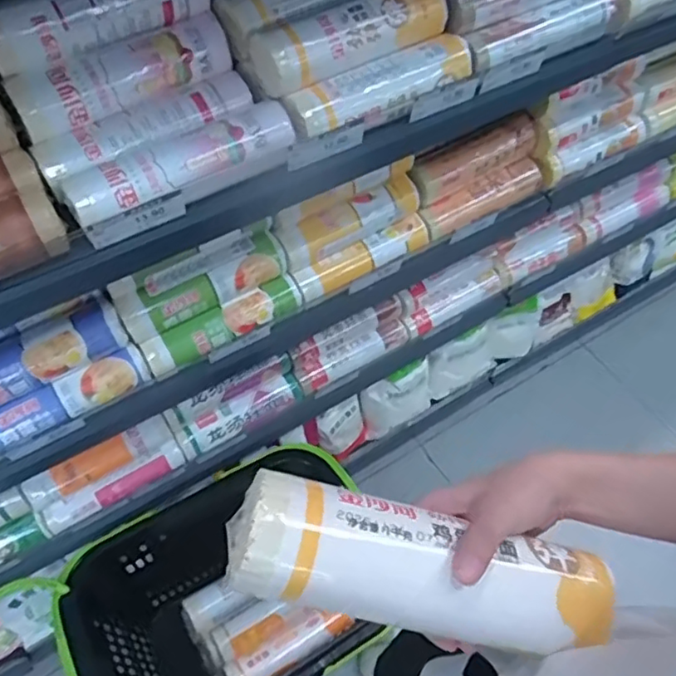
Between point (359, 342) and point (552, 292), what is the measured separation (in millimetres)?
648

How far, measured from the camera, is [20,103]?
0.613 metres

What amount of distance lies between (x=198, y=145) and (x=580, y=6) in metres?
0.536

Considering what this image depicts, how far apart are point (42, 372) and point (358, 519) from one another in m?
0.580

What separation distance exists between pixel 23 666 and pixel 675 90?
1742mm

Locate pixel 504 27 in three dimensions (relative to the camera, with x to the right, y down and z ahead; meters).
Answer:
(0.206, -0.384, 0.757)

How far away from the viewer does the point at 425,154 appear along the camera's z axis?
0.966 meters

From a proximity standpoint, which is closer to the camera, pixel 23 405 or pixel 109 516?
pixel 23 405

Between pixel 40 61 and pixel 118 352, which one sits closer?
pixel 40 61

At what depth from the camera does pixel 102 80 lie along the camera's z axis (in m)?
0.636

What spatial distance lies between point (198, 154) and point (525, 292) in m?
0.954

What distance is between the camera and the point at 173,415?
1.067 metres

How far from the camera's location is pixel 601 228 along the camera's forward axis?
1425 mm

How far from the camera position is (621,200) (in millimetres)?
1412

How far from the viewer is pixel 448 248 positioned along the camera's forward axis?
1080 mm

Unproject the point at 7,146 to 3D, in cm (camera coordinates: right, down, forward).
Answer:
(-32.5, -18.8, 60.1)

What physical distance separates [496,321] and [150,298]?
3.076 ft

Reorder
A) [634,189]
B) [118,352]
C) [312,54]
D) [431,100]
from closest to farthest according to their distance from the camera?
1. [312,54]
2. [431,100]
3. [118,352]
4. [634,189]

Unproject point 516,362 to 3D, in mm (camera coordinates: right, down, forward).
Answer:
(477, 65, 1630)

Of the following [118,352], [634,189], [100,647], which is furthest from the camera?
[634,189]

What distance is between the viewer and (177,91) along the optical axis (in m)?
0.676

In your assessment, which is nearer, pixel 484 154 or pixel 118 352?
pixel 118 352

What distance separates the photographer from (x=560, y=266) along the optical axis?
1391mm
